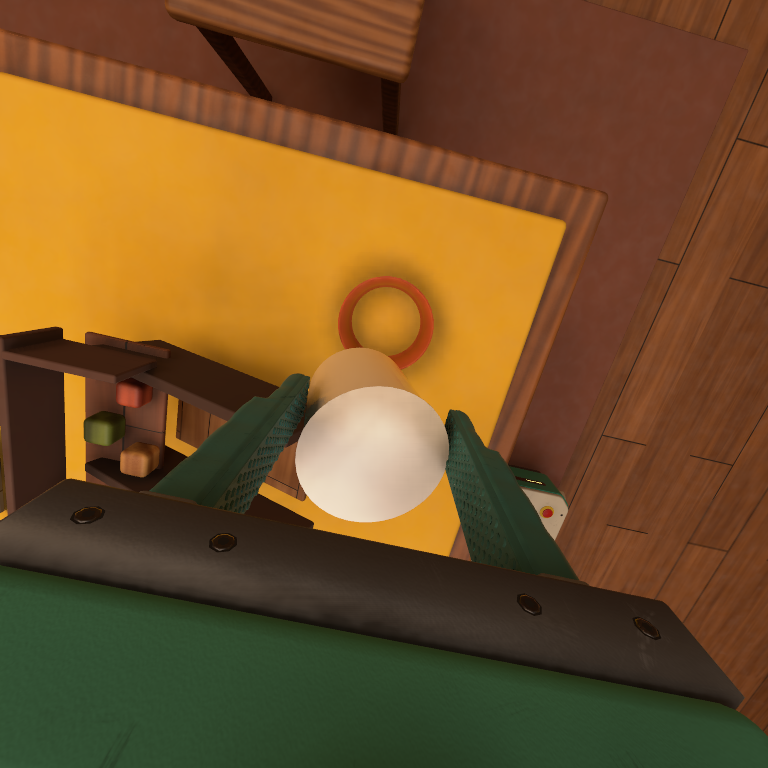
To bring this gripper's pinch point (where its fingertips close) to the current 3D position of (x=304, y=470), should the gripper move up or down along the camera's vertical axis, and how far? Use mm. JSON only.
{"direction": "down", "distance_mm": 26}

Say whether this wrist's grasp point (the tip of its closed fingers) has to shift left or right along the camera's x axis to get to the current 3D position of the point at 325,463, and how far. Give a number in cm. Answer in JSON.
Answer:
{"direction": "left", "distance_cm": 2.4}

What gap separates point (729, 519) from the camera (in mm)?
1475

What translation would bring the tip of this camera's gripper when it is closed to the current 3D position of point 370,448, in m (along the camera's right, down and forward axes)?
(-0.002, 0.015, -0.031)

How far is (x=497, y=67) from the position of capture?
103.7 cm

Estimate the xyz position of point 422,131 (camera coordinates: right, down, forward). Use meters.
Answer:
(0.115, -0.754, 1.085)

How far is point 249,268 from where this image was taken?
487 millimetres

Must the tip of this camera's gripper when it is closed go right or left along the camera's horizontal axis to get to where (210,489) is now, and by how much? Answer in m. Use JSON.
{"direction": "left", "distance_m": 0.041}

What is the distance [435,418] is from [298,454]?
68mm

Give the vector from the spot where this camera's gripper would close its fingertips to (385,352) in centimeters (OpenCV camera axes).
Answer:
(0.7, -6.1, 31.0)

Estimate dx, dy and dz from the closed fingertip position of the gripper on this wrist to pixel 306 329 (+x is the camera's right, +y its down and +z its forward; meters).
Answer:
(-0.104, -0.092, 0.302)

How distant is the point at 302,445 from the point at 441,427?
6.7cm

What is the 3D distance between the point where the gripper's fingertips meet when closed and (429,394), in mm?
335

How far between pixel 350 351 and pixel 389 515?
10.5cm

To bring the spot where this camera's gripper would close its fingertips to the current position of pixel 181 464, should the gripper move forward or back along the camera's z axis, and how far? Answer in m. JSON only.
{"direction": "back", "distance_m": 0.106}

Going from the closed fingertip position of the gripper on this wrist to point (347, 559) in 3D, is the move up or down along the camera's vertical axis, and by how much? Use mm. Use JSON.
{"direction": "down", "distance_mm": 17}

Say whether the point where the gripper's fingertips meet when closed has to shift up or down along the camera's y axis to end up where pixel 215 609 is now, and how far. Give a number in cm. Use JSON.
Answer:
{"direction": "down", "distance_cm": 1.8}

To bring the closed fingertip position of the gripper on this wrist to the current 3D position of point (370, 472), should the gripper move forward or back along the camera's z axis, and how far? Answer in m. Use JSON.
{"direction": "back", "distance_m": 0.027}

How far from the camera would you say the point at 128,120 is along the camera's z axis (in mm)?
439

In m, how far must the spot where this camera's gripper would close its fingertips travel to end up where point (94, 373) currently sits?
0.262
